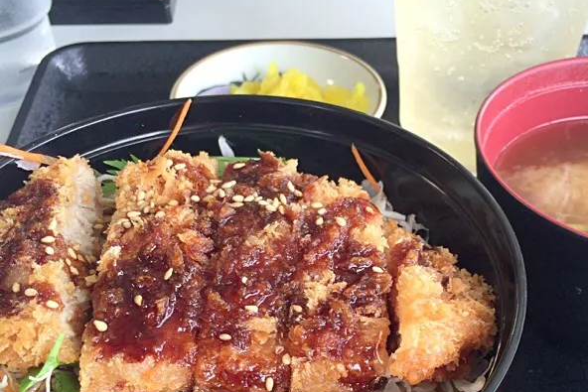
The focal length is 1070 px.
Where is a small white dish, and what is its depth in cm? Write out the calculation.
Position in the image: (284, 59)
Edge pixels: (187, 68), (377, 72)
Span in pixels = sqrt((377 - 187)^2 + (72 - 68)^2) = 190 px
Physical span: about 7.9 cm
Depth = focal length * physical span / span in pixels = 1070 * 7.9 / 190 = 44.5 cm
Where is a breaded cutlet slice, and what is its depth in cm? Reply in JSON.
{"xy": [151, 282], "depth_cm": 32.2}
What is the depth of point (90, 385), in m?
0.31
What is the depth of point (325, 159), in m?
0.38
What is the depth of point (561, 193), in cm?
35.6
